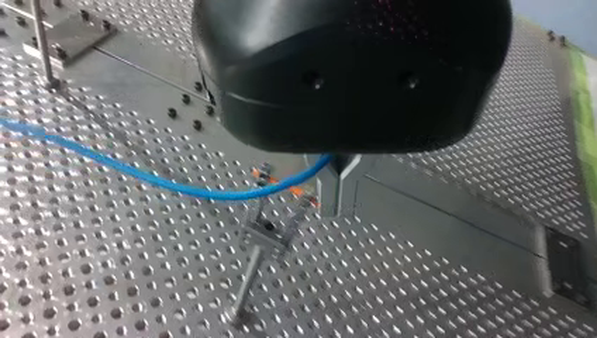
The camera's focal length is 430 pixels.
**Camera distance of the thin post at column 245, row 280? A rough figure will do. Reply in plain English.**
It's about 0.31 meters away.

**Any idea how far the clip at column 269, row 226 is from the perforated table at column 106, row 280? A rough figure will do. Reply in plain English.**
Straight line: 0.16 meters.

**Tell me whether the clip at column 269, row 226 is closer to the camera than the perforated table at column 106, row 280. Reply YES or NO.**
YES.

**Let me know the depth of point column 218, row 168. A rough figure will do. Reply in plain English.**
Roughly 0.45 meters.

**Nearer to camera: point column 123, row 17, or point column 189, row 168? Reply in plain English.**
point column 189, row 168

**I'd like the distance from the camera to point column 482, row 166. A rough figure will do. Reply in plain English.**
Maybe 0.58 meters.

